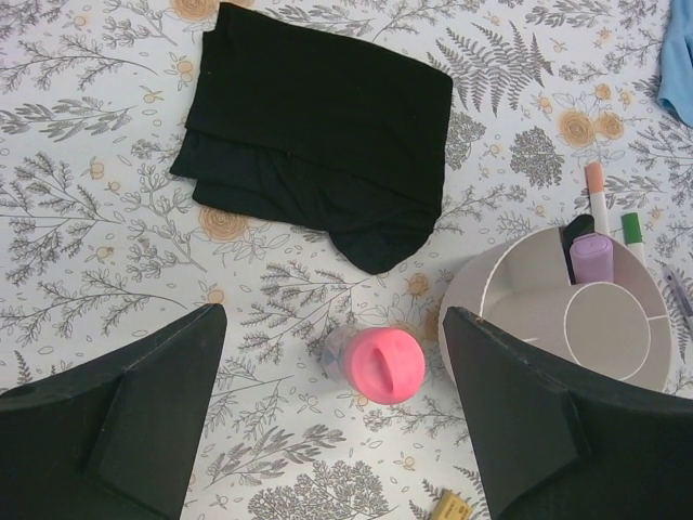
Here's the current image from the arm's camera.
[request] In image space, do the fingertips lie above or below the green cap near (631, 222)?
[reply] below
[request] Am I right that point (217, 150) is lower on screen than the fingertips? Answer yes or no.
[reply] no
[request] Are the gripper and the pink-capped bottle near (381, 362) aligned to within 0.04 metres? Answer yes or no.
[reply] no
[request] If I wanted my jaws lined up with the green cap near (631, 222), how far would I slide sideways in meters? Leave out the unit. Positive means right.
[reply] 0.288
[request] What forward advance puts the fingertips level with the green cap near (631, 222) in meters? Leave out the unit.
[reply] 0.215
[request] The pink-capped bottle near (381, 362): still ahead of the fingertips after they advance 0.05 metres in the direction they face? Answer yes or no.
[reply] no
